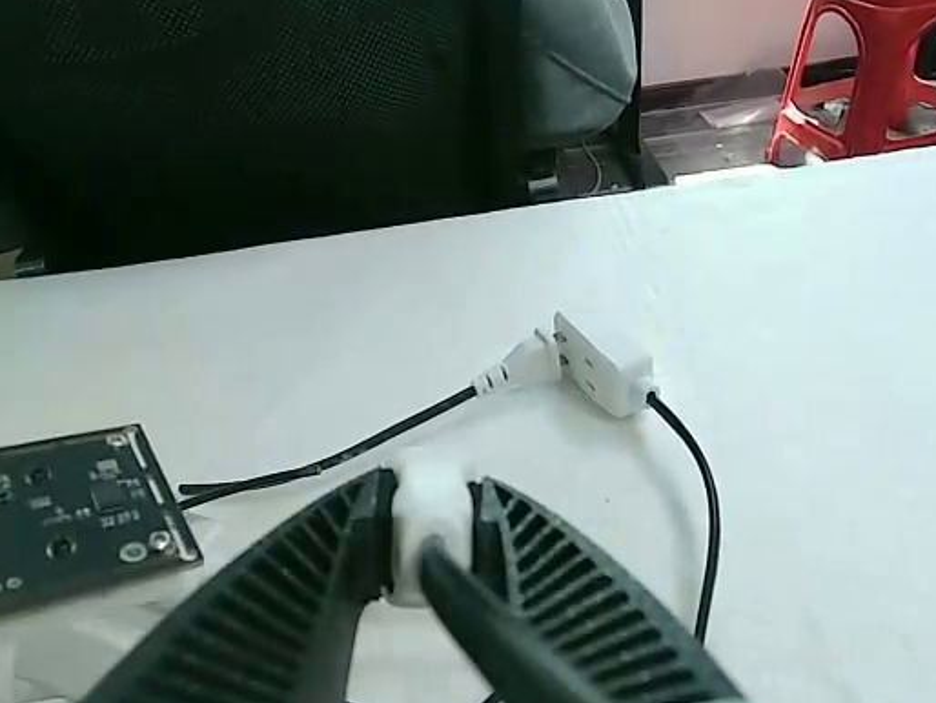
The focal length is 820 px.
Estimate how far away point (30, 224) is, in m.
0.720
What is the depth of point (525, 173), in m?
0.731
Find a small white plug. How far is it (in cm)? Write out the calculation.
Pixel: (423, 512)
Edge pixels: (391, 530), (469, 537)
Apparent size = √((469 − 391)² + (537 − 530)²) = 78 px
True size ≈ 1.2 cm
Distance = focal length × true size / apparent size = 820 × 1.2 / 78 = 12.6 cm
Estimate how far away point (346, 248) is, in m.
0.481
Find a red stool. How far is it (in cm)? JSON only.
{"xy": [900, 17], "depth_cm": 126.8}
